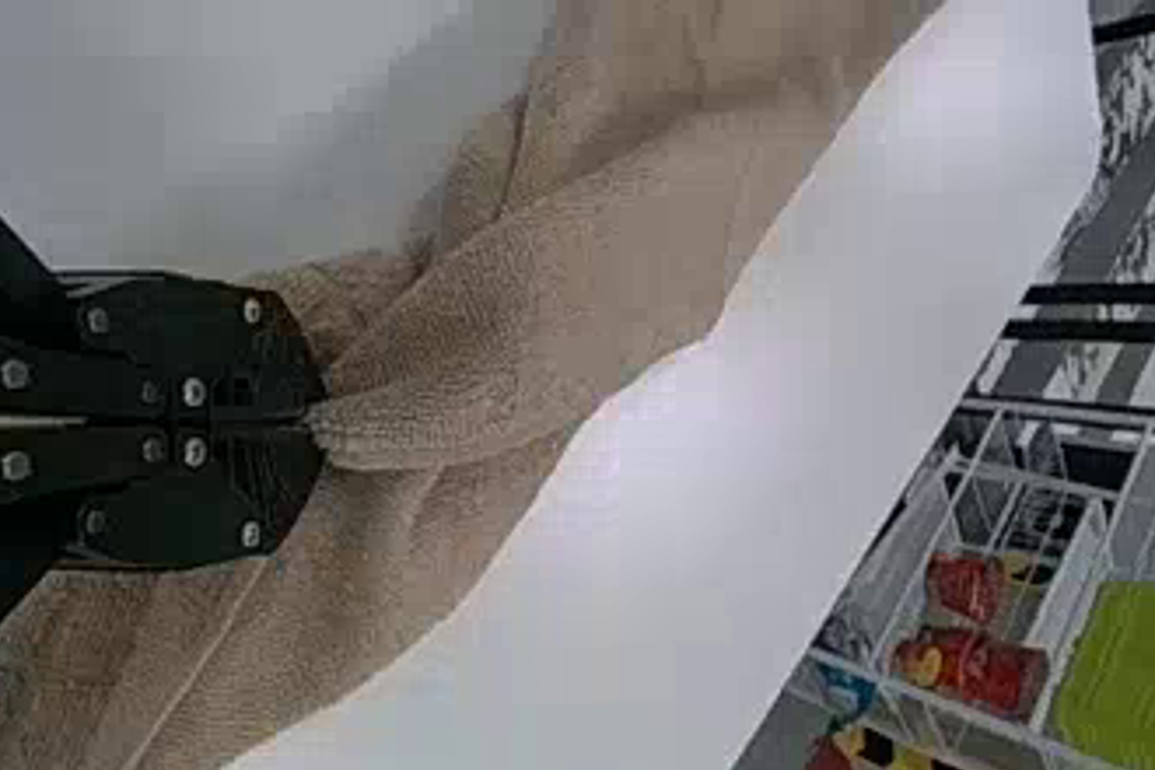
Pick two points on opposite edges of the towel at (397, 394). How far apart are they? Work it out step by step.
Physical span: about 11.5 cm
Edges: (264, 273), (523, 509)
Span in the image = sqrt((523 - 264)^2 + (509 - 273)^2) = 350 px
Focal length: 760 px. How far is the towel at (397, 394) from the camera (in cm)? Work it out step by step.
Depth = focal length * physical span / span in the image = 760 * 11.5 / 350 = 25.0 cm
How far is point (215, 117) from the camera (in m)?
0.23
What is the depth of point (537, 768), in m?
0.32
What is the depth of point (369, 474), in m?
0.24
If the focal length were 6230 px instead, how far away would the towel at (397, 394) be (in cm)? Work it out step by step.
Depth = focal length * physical span / span in the image = 6230 * 11.5 / 350 = 204.7 cm
